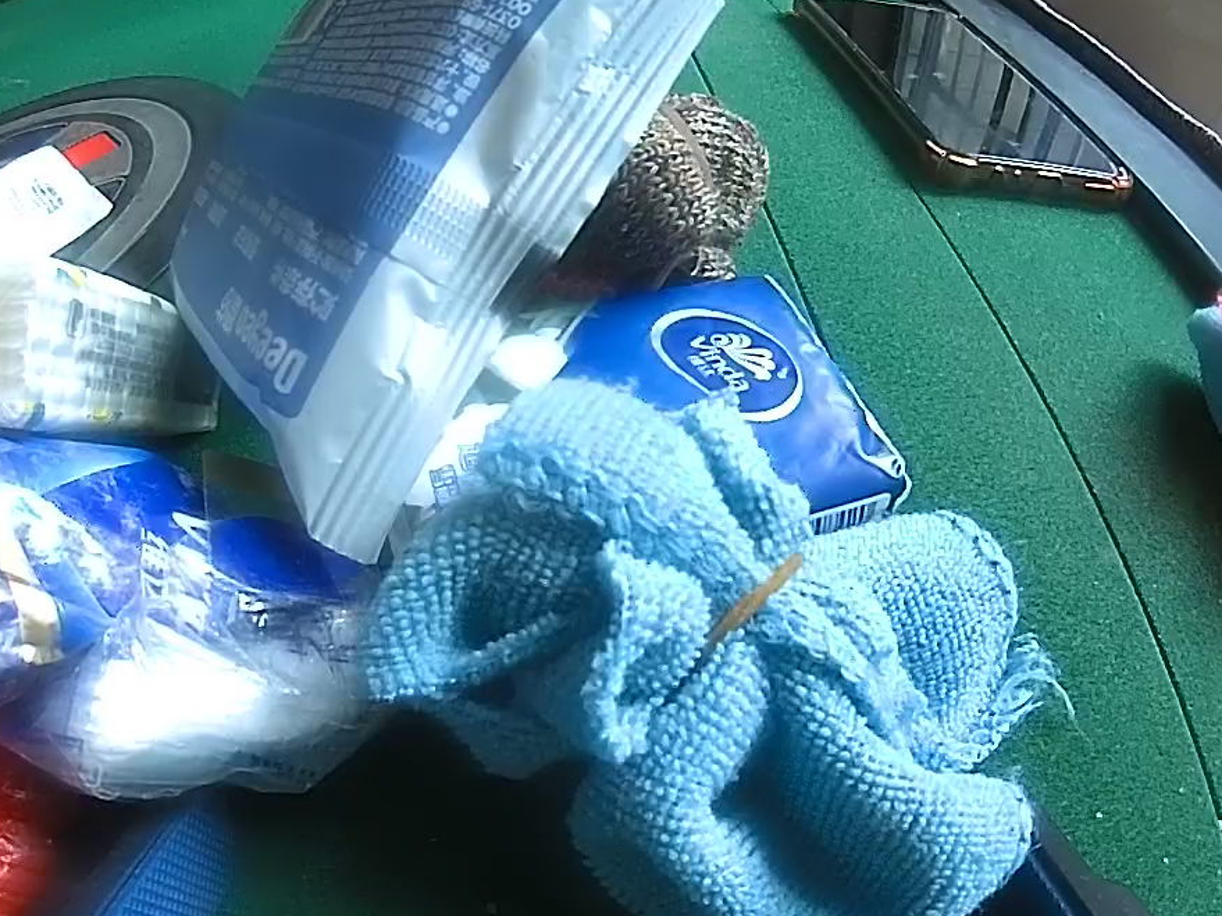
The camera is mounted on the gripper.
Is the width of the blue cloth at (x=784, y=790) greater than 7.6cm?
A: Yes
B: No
B
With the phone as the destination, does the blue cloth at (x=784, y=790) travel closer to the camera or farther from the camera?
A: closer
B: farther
B
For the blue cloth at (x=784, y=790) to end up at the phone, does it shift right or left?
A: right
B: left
A
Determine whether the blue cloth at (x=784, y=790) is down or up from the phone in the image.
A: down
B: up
A
